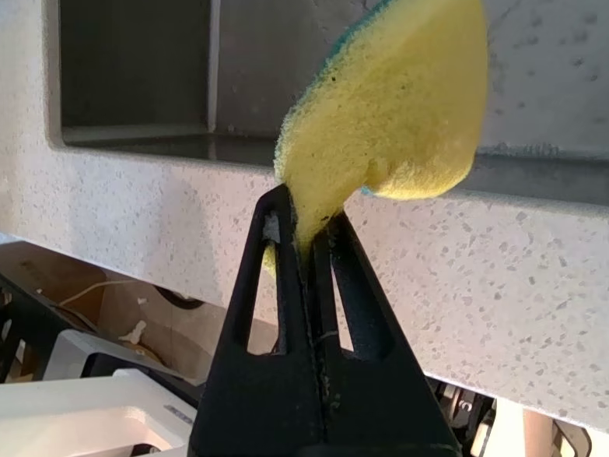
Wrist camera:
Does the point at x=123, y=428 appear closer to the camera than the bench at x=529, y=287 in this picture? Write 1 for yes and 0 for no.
0
